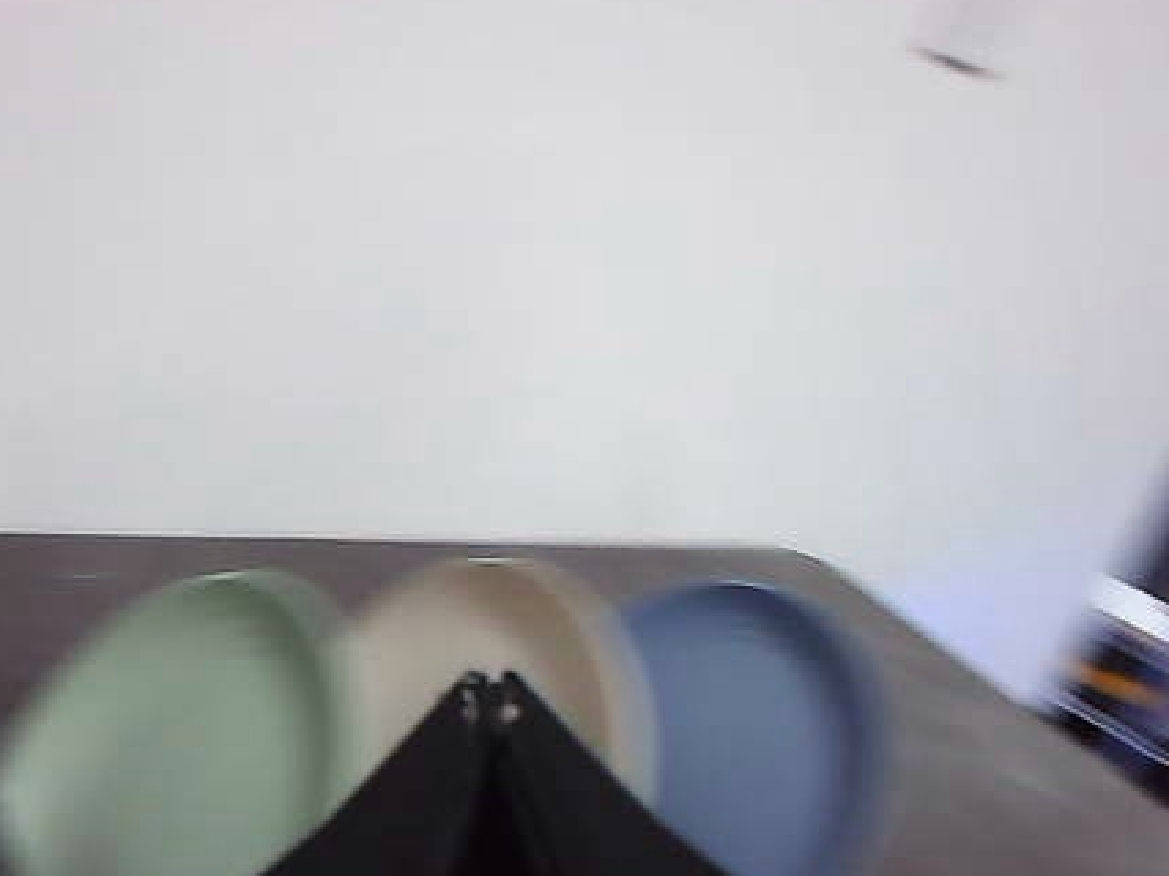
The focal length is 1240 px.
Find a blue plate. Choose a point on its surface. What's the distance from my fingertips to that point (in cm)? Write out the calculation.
Where the fingertips would meet: pixel (487, 715), depth ≈ 13.3 cm
Blue plate: pixel (770, 702), depth ≈ 61.4 cm
Forward = object depth - fingertip depth = 61.4 - 13.3 = 48.1 cm
Right of the fingertips ≈ 14.0 cm
Down from the fingertips ≈ 9.1 cm
Straight-line distance = sqrt(forward^2 + right^2 + down^2) = sqrt(48.1^2 + 14.0^2 + 9.1^2) = 50.9 cm
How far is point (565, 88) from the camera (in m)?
0.836
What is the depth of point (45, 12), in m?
0.664
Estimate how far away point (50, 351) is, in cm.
75.8
